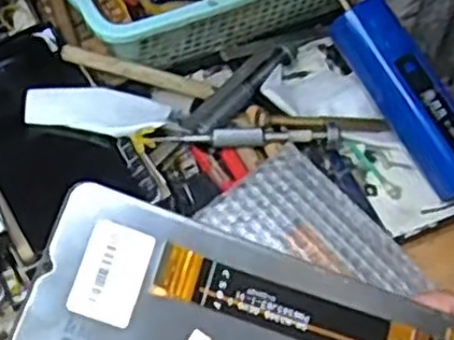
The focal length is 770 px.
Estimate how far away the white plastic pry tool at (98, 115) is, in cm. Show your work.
Edge pixels: (25, 98), (169, 120)
True size parallel to the image plane ≈ 9.4 cm
Size in the image = √((169 - 25)² + (120 - 98)²) = 146 px
Depth = focal length · true size / size in the image = 770 · 9.4 / 146 = 49.6 cm
